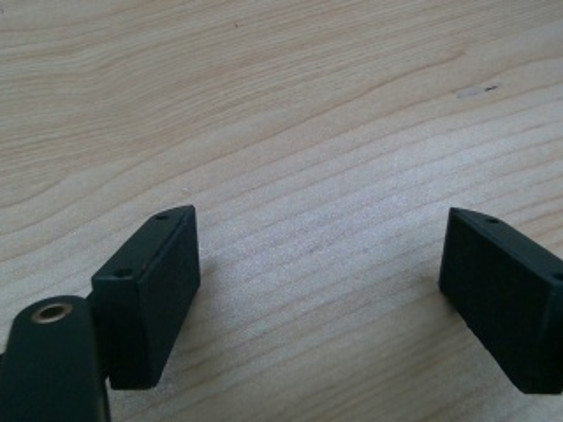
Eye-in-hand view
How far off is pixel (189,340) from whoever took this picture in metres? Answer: 0.100 m
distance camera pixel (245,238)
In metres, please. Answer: 0.114 m
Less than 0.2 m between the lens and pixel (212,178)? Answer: yep
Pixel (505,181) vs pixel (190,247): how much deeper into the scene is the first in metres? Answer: 0.035 m
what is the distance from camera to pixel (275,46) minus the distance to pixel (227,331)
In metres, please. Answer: 0.055 m
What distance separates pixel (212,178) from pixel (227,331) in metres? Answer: 0.049 m
